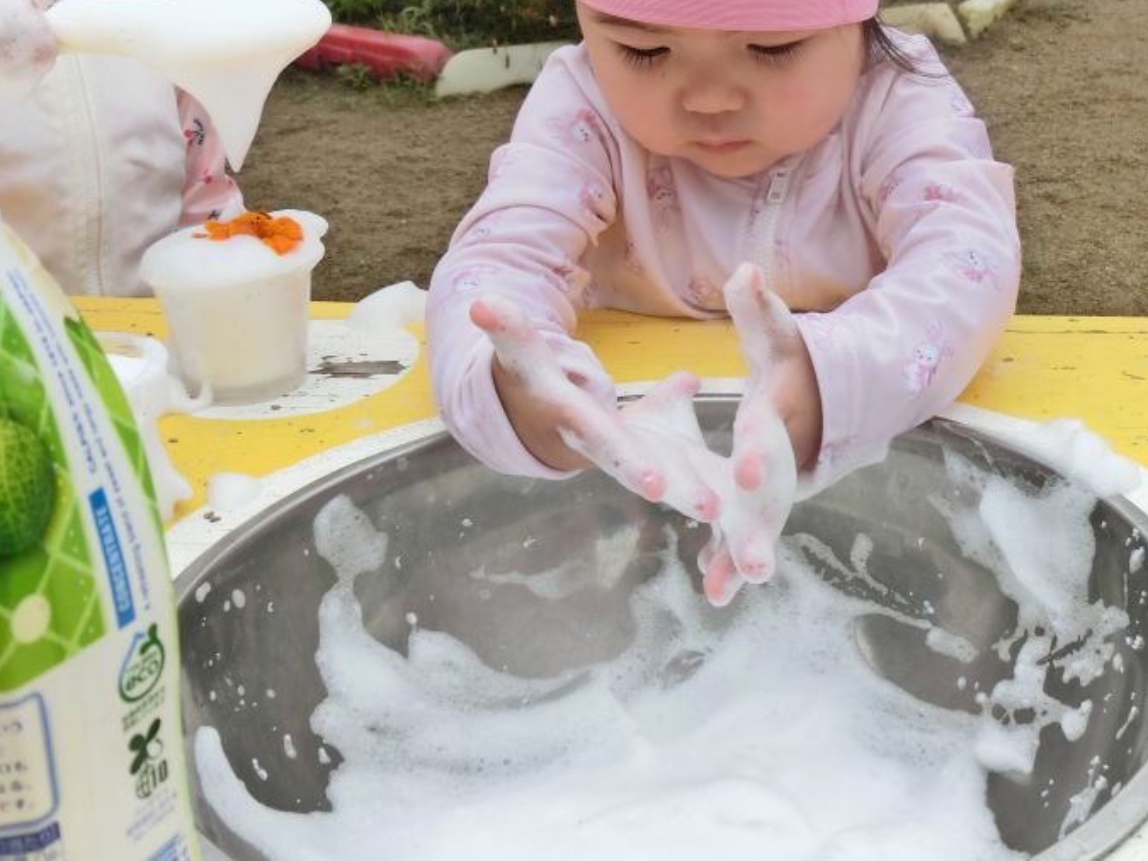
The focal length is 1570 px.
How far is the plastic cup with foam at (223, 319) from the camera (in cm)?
132.1
